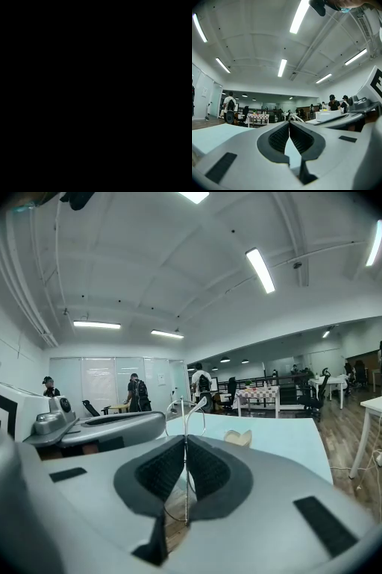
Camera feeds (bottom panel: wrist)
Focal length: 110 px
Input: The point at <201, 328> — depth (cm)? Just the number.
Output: 445.0
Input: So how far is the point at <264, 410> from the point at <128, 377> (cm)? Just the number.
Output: 446.8
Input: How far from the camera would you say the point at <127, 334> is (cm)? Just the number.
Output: 361.7
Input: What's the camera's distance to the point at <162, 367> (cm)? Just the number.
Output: 449.2
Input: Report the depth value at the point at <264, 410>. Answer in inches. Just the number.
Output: 116.0
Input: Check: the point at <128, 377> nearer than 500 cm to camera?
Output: yes
